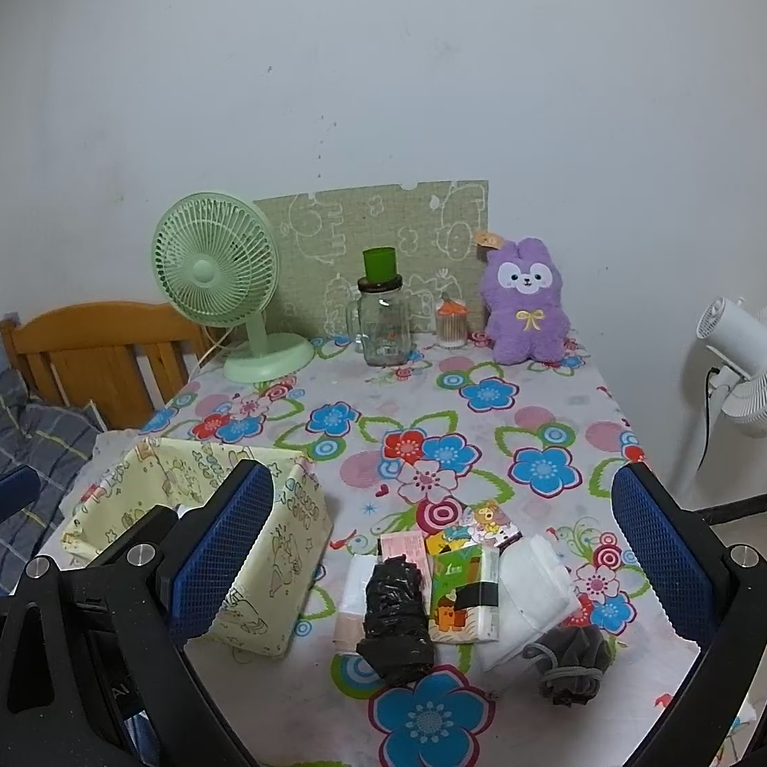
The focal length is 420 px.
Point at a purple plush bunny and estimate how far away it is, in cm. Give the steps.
Location: (524, 306)
Endpoints: (481, 301), (561, 297)
Apparent size = sqrt((561 - 481)^2 + (301 - 297)^2) = 80 px
True size ≈ 13.5 cm
Distance = focal length * true size / apparent size = 420 * 13.5 / 80 = 70.9 cm
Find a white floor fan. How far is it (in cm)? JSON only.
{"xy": [763, 357], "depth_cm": 60.2}
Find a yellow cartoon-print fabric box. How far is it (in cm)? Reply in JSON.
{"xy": [281, 535], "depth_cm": 27.1}
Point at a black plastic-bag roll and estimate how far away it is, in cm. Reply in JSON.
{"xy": [395, 610], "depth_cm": 26.4}
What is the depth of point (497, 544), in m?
0.309
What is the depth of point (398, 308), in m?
0.672
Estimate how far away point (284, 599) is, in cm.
25.7
